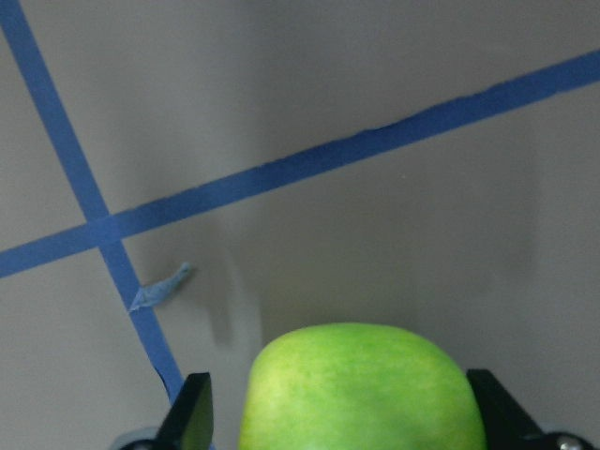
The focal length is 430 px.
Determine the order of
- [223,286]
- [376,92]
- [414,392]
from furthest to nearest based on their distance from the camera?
1. [223,286]
2. [376,92]
3. [414,392]

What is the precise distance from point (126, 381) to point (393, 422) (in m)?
0.111

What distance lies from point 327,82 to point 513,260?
0.303 ft

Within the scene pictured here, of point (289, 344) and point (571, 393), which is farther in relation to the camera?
point (571, 393)

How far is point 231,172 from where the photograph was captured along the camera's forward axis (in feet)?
0.499

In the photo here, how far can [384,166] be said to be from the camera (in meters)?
0.151

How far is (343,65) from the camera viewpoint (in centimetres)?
14.2

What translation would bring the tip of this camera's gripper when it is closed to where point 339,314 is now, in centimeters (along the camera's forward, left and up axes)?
(0.7, -0.2, 2.4)

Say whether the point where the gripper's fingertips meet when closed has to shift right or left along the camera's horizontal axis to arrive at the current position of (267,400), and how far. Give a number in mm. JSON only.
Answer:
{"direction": "left", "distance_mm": 23}

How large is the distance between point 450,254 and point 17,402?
184mm

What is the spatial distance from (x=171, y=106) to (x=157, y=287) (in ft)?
0.219

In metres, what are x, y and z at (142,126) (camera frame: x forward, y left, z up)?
(0.149, 0.055, 0.034)

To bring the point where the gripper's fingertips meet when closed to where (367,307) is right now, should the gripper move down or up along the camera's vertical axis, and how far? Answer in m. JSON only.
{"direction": "up", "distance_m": 0.027}

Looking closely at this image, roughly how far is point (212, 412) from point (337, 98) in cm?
11.4

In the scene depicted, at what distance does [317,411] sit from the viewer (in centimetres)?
12.1

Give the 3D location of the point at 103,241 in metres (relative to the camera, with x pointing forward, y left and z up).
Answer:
(0.160, 0.073, -0.005)

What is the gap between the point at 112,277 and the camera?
0.536 ft

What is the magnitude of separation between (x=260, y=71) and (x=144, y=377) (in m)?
0.126

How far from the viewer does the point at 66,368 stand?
0.571 feet

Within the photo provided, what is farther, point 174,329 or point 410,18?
point 174,329

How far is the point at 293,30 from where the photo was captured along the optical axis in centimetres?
13.9

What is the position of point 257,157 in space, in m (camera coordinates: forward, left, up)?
(0.151, 0.016, 0.024)

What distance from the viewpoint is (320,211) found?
6.15 inches

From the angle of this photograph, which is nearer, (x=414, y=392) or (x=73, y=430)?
(x=414, y=392)

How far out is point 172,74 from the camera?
14.4 centimetres

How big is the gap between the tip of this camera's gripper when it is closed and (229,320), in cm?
4.7

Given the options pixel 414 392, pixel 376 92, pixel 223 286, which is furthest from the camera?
pixel 223 286
